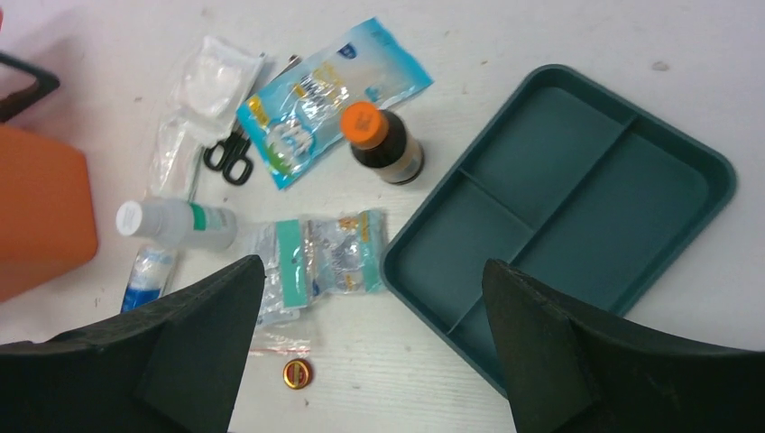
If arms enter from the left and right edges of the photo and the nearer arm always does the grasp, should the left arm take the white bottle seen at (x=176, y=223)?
yes

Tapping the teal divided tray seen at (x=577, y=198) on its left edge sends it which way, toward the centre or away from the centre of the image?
away from the centre

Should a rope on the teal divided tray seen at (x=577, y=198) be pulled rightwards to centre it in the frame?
no

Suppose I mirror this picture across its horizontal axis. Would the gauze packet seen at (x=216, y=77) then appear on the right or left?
left

